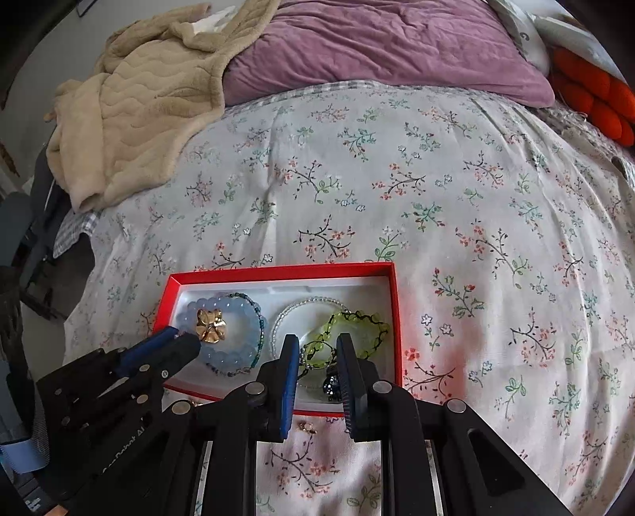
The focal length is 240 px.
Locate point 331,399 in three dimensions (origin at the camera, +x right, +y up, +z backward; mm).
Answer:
(8, -69, -129)

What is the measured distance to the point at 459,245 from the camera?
0.196 m

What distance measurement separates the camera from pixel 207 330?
0.540ft

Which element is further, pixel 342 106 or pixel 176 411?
pixel 342 106

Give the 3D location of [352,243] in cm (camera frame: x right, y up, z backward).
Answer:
(3.1, 3.3, -22.1)

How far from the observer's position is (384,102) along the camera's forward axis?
27.6cm

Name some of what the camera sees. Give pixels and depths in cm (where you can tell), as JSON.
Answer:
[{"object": "green bracelet", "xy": [357, 318]}, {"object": "beige blanket", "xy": [139, 111]}, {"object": "red box", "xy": [278, 272], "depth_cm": 16.6}, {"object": "blue bead bracelet", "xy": [238, 309]}]

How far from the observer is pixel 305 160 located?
268 mm

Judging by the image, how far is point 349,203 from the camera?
0.246 meters

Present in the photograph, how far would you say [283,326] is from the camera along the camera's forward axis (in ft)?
0.541

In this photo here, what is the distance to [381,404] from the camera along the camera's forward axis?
7.1 cm

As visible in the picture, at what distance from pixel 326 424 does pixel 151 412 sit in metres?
0.122

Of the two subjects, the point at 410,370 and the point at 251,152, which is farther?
the point at 251,152

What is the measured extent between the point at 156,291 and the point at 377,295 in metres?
0.249

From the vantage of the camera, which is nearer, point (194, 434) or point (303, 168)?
point (194, 434)

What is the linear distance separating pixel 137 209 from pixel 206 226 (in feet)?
0.695

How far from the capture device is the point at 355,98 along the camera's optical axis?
0.292 m

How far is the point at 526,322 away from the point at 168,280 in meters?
0.306
